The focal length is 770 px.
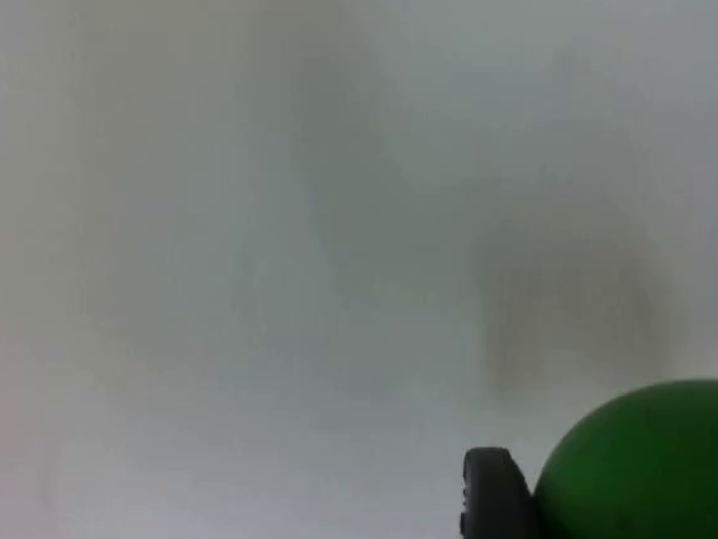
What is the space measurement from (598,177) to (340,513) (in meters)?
0.09

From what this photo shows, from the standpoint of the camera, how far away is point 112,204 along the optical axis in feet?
0.48

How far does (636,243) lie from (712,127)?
2.5cm

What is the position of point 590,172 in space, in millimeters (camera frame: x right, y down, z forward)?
(43, -18, 146)

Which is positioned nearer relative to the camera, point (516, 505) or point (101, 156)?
point (516, 505)

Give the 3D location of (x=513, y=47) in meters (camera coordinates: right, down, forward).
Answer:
(0.028, -0.040, 0.141)

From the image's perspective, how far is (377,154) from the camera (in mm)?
145

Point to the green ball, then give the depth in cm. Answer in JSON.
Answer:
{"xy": [656, 478], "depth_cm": 9.3}

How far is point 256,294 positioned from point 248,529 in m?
0.05

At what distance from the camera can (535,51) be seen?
14.1cm

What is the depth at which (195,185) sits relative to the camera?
0.15 m

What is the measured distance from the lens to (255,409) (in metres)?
0.16

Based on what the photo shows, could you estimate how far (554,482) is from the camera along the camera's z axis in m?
0.10

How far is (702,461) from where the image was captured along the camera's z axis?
3.64 inches

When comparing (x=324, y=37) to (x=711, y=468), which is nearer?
(x=711, y=468)

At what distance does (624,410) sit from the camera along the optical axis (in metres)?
0.10

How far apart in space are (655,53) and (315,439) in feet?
0.32
